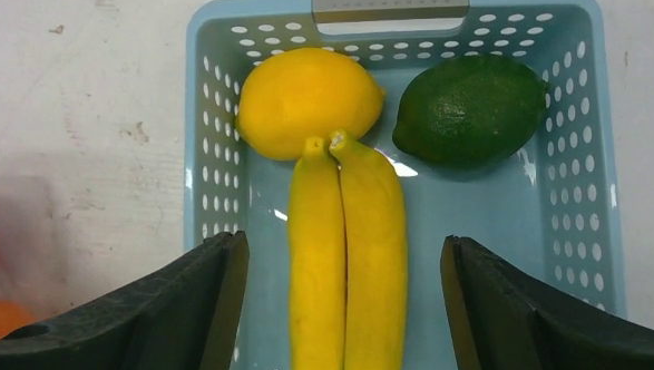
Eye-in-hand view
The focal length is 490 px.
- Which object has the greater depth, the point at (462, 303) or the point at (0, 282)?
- The point at (0, 282).
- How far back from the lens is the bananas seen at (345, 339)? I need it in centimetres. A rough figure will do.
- 28 cm.
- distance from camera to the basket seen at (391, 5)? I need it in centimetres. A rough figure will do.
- 24 cm.
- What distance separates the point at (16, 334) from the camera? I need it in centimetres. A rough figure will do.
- 7 cm.
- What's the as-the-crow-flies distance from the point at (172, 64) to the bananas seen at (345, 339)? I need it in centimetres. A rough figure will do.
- 22 cm.
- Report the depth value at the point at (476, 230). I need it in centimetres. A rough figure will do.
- 31 cm.
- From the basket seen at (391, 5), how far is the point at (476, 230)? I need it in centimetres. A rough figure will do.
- 15 cm.
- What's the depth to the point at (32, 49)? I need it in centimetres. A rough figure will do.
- 35 cm.
